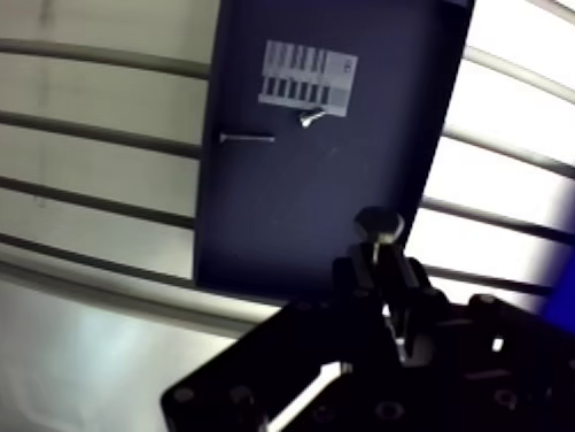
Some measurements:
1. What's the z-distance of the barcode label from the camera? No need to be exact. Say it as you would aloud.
nine inches
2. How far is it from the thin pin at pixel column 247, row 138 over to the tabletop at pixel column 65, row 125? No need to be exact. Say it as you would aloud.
five inches
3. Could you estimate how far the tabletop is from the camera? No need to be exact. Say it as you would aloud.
ten inches
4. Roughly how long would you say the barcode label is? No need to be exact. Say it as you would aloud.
two inches
